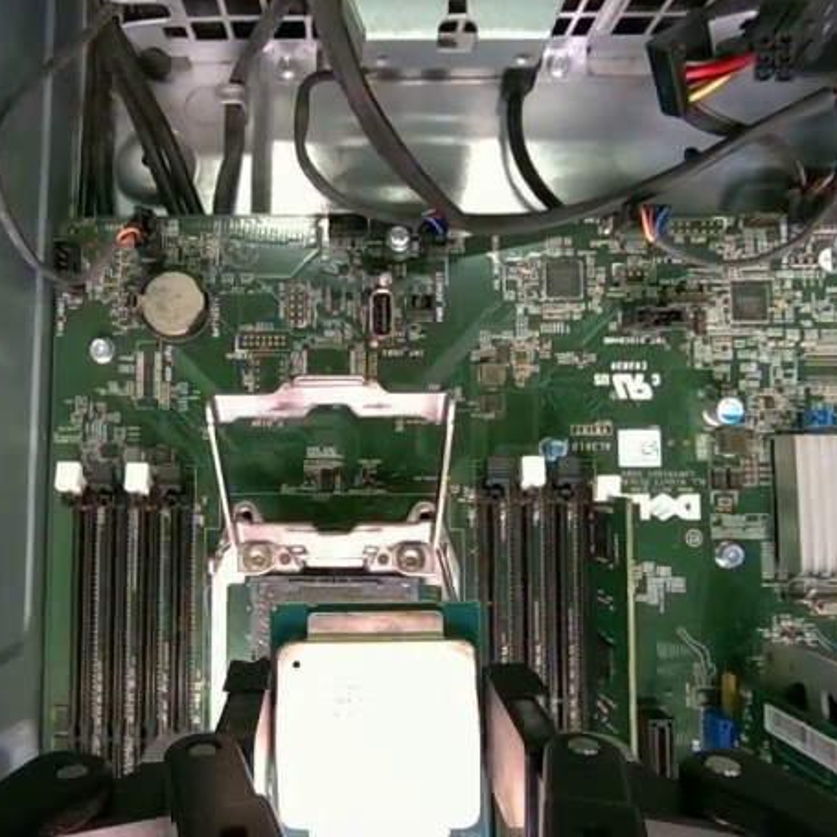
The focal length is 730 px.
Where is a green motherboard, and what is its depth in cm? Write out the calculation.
Location: (600, 357)
Edge pixels: (61, 493), (773, 493)
Apparent size = 773 - 61 = 712 px
Physical size ≈ 21.7 cm
Depth = focal length × physical size / apparent size = 730 × 21.7 / 712 = 22.2 cm
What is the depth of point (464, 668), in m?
0.145
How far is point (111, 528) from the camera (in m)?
0.224
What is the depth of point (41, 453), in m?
0.227
